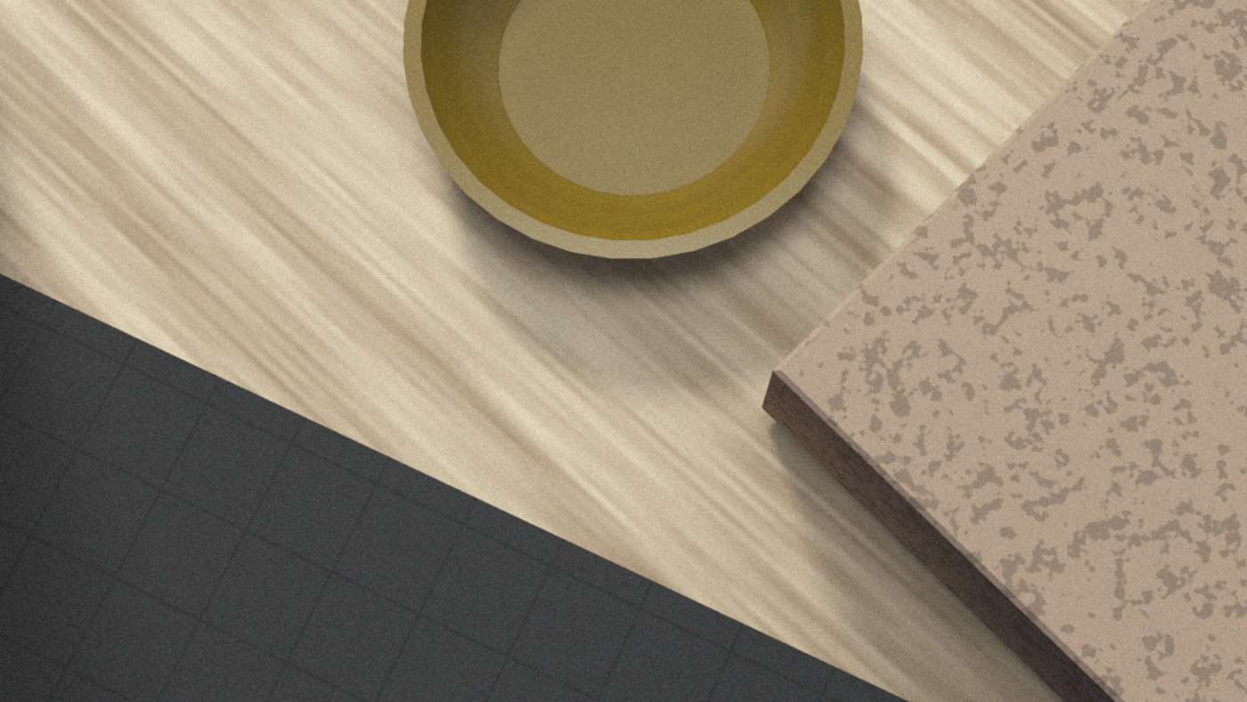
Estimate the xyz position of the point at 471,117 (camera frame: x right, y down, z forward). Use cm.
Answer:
(-2.6, -4.0, 27.6)

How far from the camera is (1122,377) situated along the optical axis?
0.781 ft

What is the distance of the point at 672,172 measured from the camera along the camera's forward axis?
0.911 ft

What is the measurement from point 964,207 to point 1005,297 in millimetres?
15

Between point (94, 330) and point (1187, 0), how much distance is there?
7.34 inches

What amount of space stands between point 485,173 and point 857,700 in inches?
4.14

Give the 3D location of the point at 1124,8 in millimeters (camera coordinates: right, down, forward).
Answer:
(88, -60, 286)

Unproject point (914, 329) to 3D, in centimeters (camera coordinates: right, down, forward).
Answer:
(4.3, -0.3, 24.1)

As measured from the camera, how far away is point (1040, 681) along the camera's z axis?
0.858ft

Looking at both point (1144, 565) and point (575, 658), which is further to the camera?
point (575, 658)

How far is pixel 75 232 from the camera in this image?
0.927 feet

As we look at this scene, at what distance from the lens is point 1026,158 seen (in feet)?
0.807

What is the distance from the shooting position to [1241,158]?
0.245 metres

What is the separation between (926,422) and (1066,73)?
82 millimetres

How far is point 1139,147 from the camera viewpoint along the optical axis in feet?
0.806

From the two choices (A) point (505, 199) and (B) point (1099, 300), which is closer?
(B) point (1099, 300)

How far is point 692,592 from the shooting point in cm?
26.6

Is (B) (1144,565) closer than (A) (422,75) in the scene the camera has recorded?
Yes

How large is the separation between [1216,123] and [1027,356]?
1.86 inches

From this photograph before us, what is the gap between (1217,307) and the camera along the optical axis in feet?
0.787

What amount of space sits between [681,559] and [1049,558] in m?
0.062
